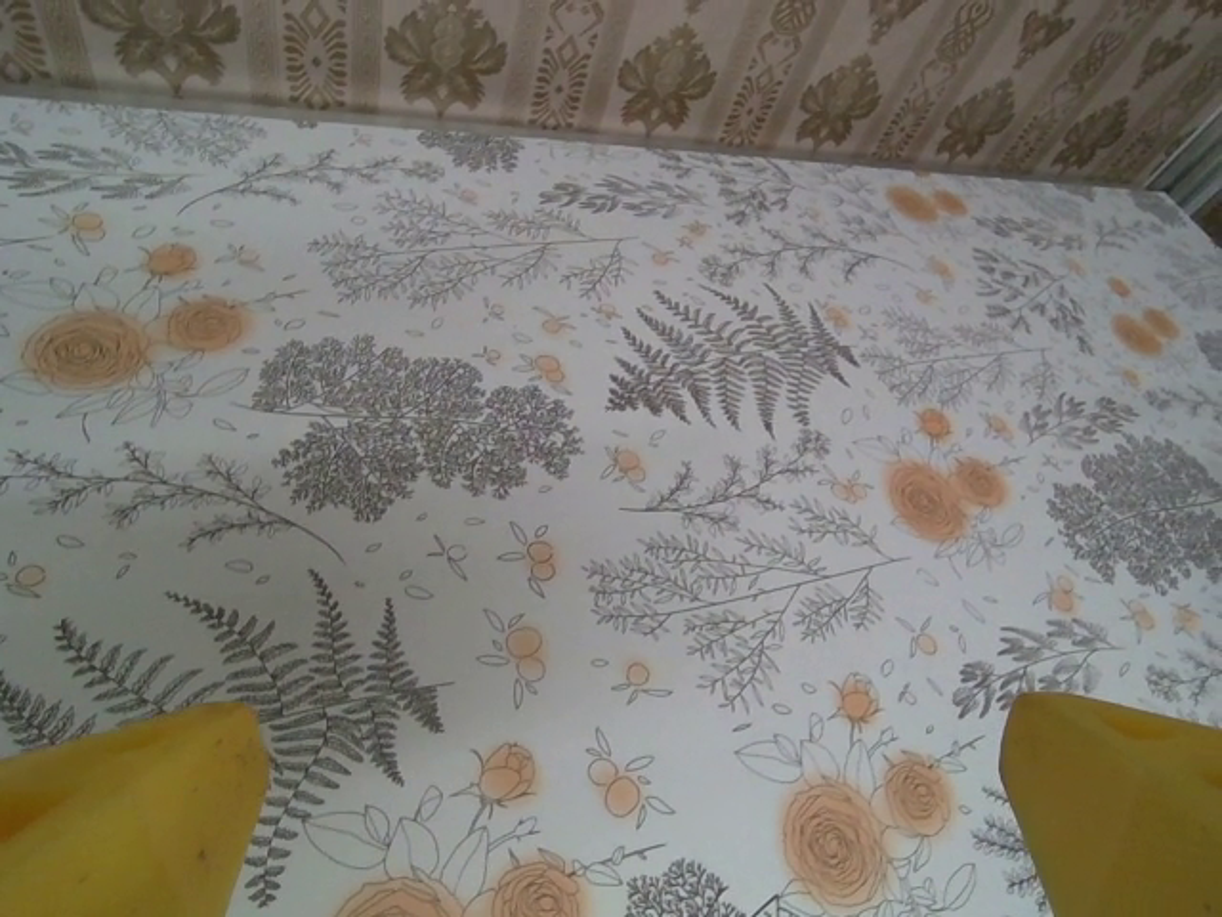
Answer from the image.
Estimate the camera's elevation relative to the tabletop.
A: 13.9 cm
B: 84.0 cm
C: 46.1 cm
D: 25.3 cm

D

